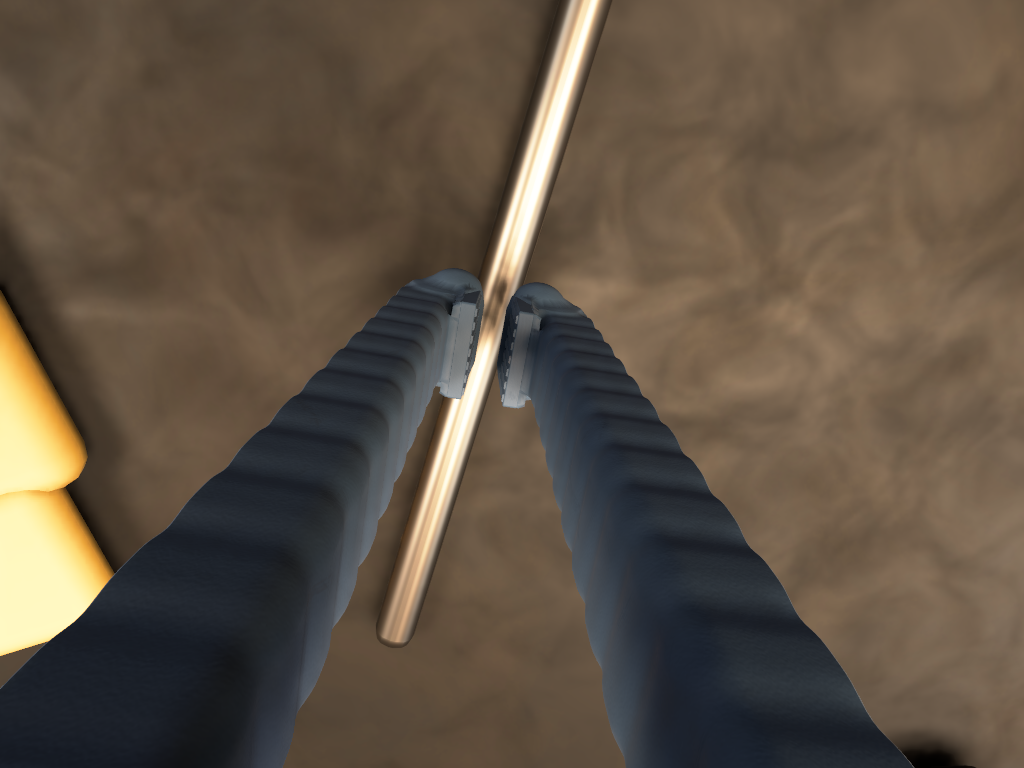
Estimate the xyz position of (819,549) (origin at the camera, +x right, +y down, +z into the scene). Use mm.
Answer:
(171, 92, 402)

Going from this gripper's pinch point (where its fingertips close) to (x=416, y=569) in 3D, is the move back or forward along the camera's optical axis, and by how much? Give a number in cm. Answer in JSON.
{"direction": "forward", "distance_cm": 7.4}

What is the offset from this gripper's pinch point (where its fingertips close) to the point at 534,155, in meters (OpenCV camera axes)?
(0.019, -0.080, 0.014)

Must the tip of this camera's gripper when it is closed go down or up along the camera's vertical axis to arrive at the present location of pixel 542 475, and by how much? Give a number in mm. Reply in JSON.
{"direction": "down", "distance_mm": 69}

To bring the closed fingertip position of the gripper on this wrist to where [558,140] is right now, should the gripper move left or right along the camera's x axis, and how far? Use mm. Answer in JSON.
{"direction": "right", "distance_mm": 29}

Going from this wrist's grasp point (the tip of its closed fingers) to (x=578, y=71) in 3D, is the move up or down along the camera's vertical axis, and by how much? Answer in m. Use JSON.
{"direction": "up", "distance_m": 0.113}

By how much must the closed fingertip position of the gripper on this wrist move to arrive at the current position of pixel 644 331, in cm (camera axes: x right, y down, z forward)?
(7.6, -0.6, 6.0)

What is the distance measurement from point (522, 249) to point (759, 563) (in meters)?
0.235

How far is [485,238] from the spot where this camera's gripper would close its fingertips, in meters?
0.067

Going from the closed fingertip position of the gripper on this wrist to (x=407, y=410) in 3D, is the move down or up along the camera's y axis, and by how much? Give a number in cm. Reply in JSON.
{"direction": "down", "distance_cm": 2.7}

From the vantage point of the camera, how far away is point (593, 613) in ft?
0.443

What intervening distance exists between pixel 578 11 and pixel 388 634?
1.041 ft

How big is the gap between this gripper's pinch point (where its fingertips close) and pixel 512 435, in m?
0.090

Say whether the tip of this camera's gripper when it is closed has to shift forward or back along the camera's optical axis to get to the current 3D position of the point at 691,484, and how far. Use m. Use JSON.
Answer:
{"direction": "back", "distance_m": 0.159}

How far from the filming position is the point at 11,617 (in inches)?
14.32

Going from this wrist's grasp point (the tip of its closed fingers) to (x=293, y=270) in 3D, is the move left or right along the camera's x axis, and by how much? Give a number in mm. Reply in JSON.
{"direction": "left", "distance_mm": 97}

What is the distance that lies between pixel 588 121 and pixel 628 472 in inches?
9.23

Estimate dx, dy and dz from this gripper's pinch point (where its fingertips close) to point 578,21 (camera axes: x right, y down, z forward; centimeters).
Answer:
(3.7, -13.1, -0.2)

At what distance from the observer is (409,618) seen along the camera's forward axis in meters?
0.387

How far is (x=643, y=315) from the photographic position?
1.182 ft
